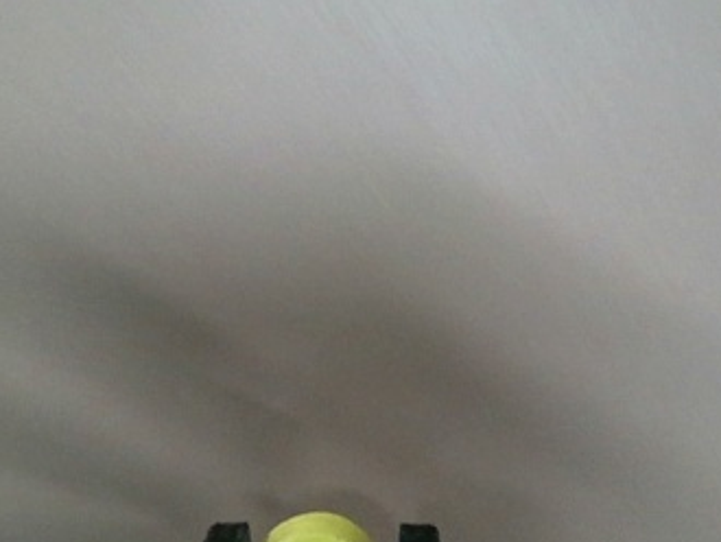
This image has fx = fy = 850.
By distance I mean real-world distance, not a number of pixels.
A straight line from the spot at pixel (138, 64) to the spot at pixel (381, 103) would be 50 mm long.
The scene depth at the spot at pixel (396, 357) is 181 mm.
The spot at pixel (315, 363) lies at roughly 181 mm from the camera.
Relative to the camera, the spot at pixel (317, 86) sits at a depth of 171 mm.
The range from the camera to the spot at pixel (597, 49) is 169 mm.
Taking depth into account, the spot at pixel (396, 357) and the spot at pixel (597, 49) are 76 mm apart.
